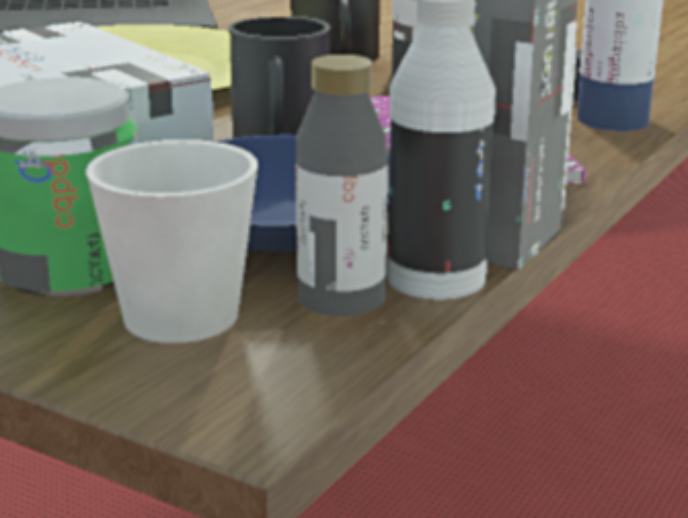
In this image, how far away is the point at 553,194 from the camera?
2.299ft

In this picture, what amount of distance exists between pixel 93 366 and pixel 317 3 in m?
0.592

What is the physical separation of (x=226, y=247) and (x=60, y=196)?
10.0cm

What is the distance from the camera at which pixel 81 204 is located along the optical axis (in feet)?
2.029

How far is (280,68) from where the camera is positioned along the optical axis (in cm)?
79.9

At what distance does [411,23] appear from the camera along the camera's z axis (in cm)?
101.7

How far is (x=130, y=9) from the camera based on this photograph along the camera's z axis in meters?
1.268

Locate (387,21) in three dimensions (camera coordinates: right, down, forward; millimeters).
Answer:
(48, -264, 1283)

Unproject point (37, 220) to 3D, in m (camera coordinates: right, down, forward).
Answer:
(-0.159, -0.020, 0.618)

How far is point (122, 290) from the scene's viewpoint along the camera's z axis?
59.0cm

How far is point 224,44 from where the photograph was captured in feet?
3.685

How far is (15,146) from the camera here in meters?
0.606

